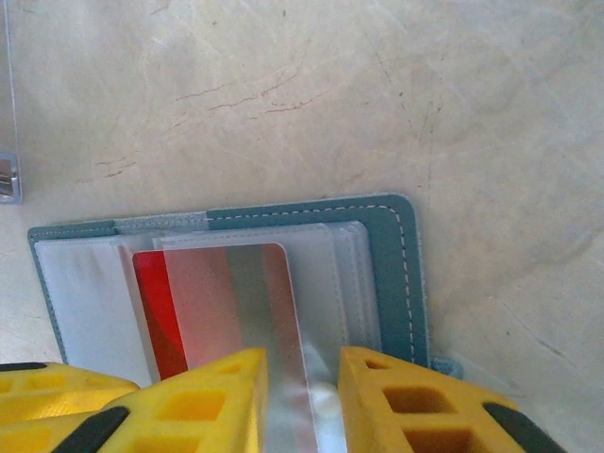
Camera-to-holder at (406,274) range? 3 in
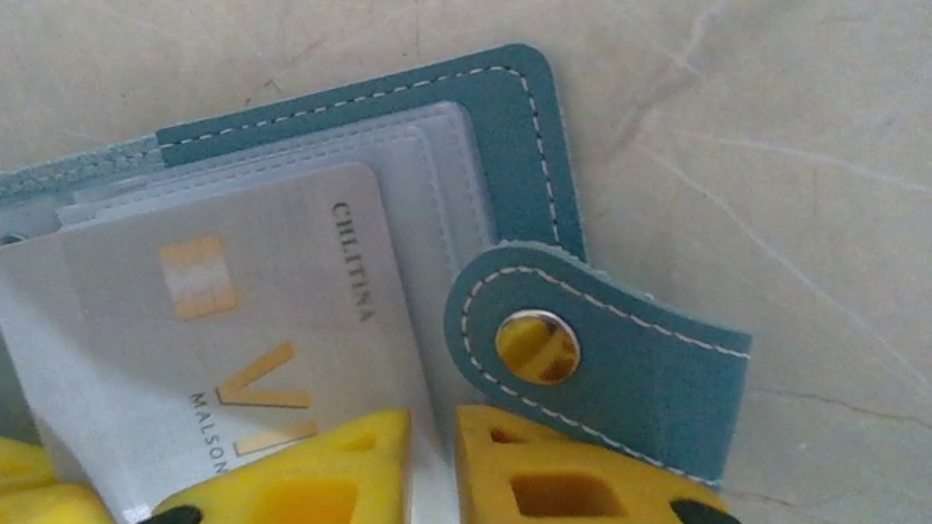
Camera-to-grey-white card at (199,301) range? 3 in
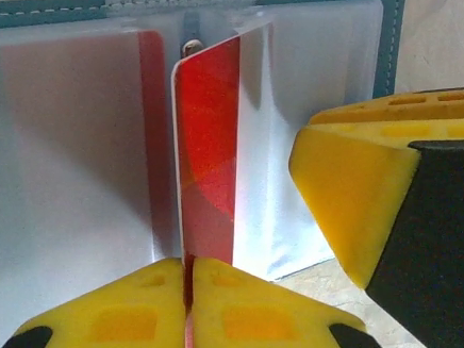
Camera-to-red card at (206,155) range? 4 in
